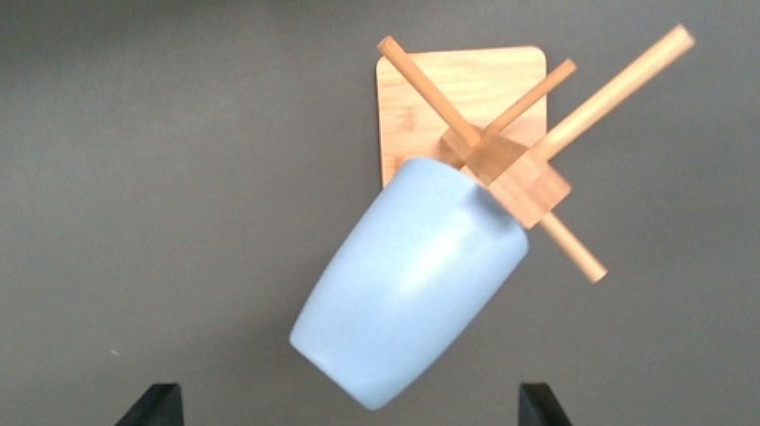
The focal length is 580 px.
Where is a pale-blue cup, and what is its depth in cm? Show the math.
Position in the image: (434, 247)
Opposite edges: (329, 375), (482, 188)
Size in the image = √((482 - 329)² + (375 - 188)²) = 242 px
Physical size ≈ 10.5 cm
Depth = focal length · physical size / size in the image = 580 · 10.5 / 242 = 25.2 cm
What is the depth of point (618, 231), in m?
0.58
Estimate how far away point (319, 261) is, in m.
0.60
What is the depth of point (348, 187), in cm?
58.3
